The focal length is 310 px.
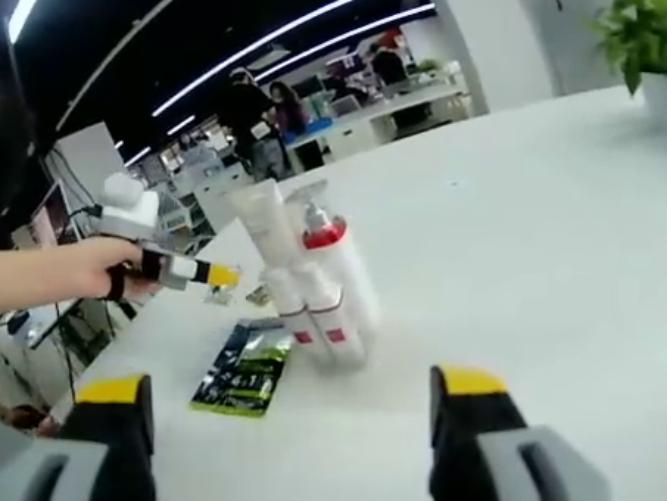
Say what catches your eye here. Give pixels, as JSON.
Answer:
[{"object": "white table", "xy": [588, 224]}]

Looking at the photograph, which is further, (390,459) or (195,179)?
(195,179)

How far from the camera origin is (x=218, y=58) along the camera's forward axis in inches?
148.94

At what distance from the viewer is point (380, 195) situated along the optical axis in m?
0.666

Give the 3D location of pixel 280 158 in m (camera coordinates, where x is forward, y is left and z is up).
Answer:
(2.474, 0.432, 0.770)

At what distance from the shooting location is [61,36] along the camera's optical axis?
4.623 feet

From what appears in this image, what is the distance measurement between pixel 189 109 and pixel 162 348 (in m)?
5.048

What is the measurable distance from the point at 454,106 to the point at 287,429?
3373 millimetres

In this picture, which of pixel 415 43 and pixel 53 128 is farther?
pixel 415 43

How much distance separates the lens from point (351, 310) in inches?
10.59

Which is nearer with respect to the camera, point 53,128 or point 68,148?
point 53,128

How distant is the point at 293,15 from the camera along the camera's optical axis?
3.411 metres

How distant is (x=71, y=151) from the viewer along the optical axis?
10.222 ft

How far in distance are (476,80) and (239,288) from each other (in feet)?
8.573

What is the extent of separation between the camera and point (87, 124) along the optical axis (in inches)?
135.02

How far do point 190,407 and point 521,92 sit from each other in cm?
289.9

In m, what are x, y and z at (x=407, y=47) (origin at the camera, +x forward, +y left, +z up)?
(4.323, -1.370, 3.374)

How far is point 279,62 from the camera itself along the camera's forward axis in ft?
15.792
